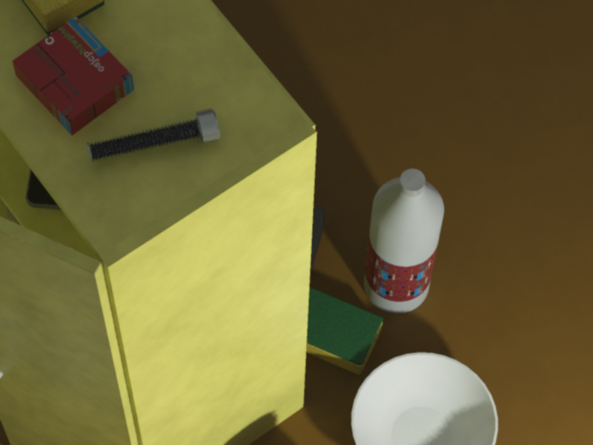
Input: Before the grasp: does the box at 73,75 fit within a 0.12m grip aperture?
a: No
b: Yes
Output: b
